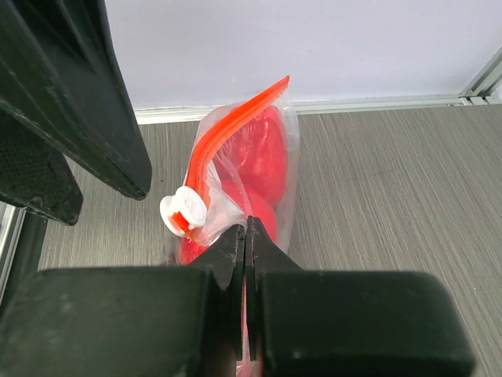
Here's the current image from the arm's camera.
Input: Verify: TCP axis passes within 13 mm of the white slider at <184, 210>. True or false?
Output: False.
